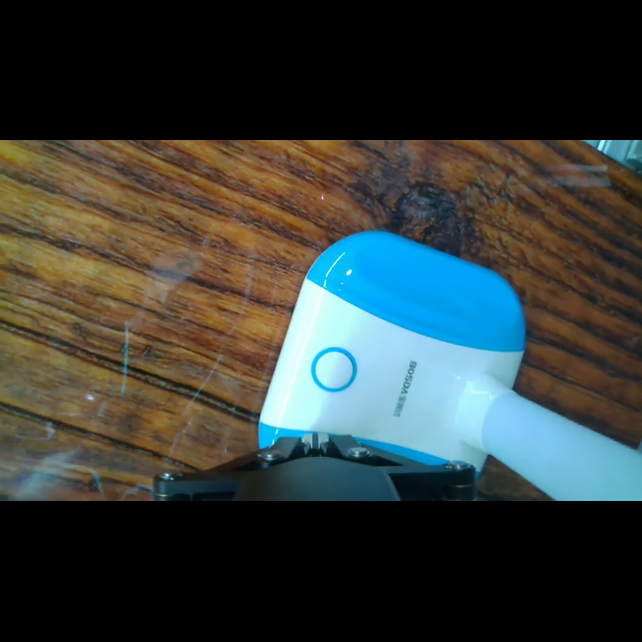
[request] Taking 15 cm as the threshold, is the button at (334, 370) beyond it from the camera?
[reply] Yes
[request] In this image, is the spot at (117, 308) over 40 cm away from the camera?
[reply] No
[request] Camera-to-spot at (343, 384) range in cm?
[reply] 26.0 cm
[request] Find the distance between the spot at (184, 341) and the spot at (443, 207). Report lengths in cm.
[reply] 18.4 cm
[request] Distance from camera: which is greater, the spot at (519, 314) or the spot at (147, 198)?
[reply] The spot at (519, 314)
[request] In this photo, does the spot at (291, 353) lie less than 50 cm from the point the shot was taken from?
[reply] Yes
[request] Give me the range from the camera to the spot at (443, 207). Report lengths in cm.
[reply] 29.5 cm
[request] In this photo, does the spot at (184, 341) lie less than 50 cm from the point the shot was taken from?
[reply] Yes
